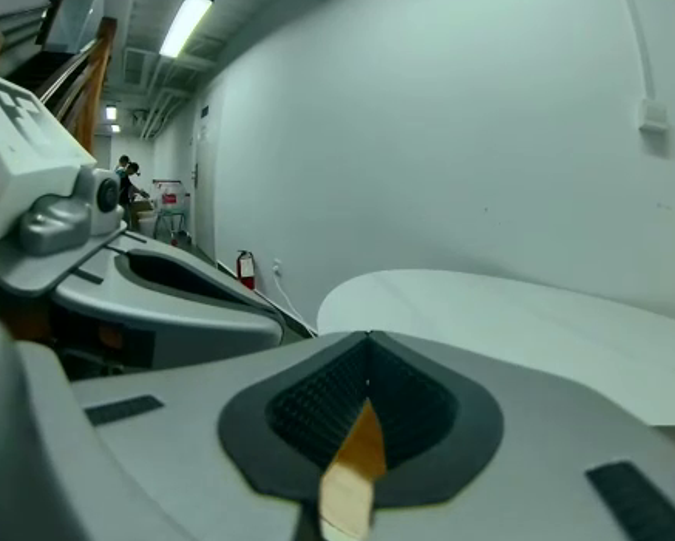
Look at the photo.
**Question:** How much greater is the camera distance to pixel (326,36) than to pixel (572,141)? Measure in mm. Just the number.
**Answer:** 507

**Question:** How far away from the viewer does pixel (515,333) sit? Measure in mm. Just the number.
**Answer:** 396

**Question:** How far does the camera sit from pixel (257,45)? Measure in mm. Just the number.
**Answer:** 1416

